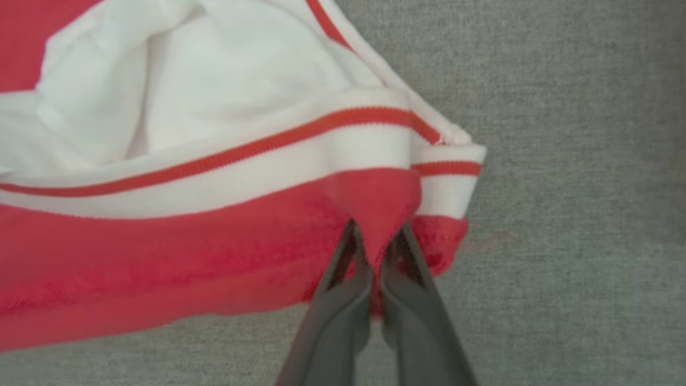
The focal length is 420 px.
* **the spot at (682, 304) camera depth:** 11.4 centimeters
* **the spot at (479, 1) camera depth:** 12.2 centimeters
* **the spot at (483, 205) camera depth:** 12.2 centimeters
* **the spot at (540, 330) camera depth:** 12.0 centimeters
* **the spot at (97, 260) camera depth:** 13.2 centimeters
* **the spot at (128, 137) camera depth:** 12.3 centimeters
